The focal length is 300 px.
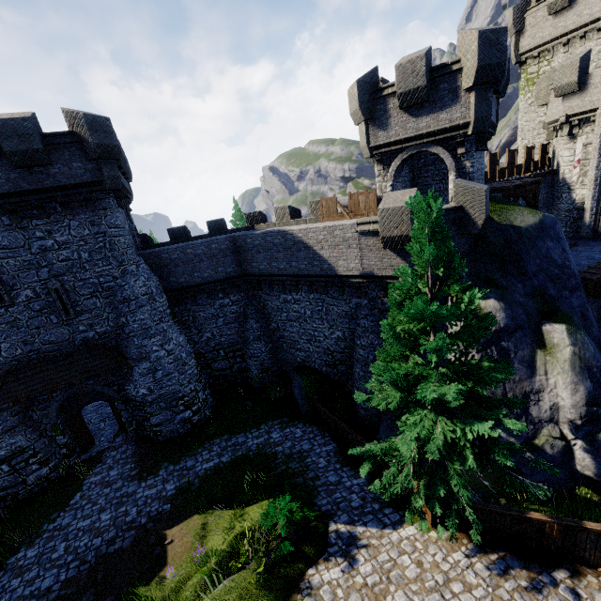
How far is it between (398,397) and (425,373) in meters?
1.56

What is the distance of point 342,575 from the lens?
27.8 ft

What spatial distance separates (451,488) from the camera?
8789 millimetres

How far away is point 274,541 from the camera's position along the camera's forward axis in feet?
30.6

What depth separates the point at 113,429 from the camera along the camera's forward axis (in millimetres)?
19516

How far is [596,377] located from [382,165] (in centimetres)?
1352

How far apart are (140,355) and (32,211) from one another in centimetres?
847

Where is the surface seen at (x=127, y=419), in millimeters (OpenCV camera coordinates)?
(-10225, 7011, 17734)

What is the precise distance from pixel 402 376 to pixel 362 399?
2035 millimetres

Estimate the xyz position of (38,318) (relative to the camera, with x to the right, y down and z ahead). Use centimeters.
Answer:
(-1308, 91, 1498)

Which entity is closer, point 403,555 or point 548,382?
point 403,555

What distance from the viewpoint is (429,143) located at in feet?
49.6

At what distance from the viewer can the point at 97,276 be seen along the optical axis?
1562cm

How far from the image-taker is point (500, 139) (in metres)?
71.6

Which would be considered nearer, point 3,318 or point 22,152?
point 22,152

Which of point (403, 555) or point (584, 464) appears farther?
point (584, 464)

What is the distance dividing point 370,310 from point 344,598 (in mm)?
10883

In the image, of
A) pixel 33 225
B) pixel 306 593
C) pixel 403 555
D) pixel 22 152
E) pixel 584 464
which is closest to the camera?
pixel 306 593

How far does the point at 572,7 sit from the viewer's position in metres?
21.8

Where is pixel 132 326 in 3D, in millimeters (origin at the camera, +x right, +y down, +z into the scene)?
(-9195, 1417, 16484)

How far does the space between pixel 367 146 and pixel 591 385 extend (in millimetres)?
14677

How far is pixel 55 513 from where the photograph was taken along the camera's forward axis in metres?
14.3

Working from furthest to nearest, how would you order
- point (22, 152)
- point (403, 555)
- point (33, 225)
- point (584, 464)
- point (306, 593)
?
1. point (33, 225)
2. point (22, 152)
3. point (584, 464)
4. point (403, 555)
5. point (306, 593)
